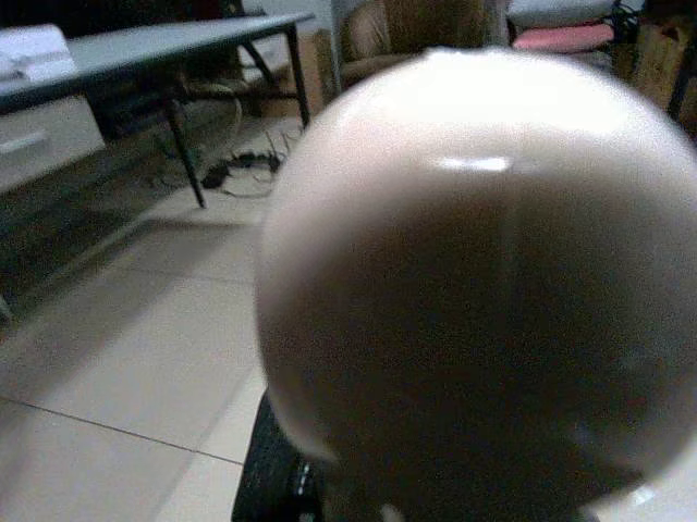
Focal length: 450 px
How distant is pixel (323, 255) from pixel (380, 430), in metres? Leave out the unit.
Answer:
0.033
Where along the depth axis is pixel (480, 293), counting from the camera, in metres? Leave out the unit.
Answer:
0.066
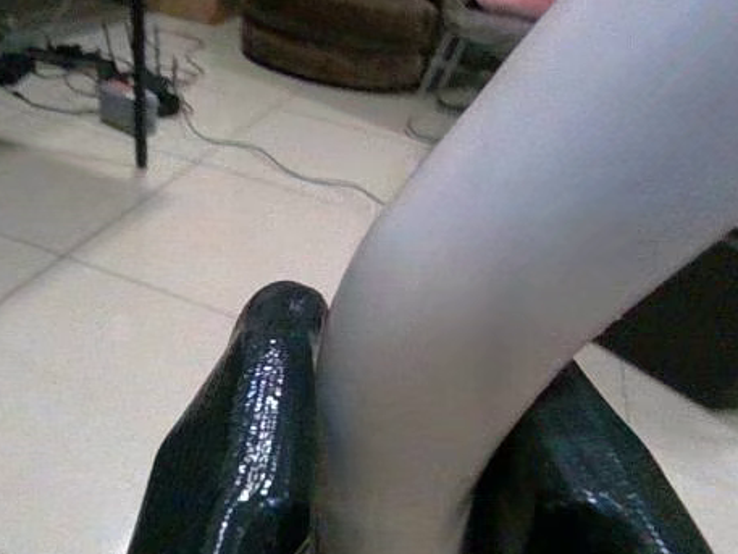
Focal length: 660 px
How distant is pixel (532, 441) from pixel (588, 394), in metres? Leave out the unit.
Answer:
0.010
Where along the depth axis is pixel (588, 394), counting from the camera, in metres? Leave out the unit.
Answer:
0.070
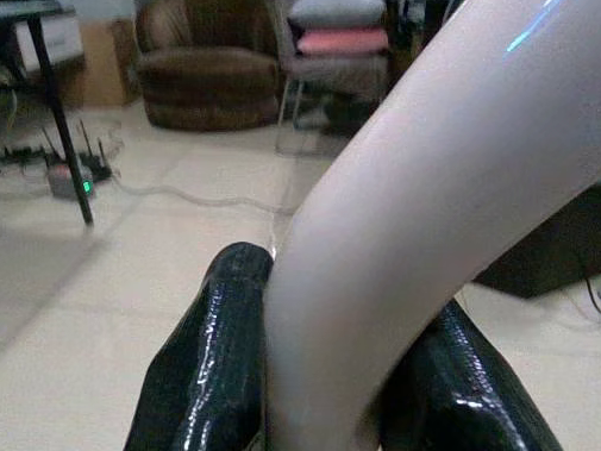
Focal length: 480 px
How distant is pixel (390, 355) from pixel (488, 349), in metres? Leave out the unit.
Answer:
0.013
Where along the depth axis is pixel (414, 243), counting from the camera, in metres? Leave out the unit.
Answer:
0.060
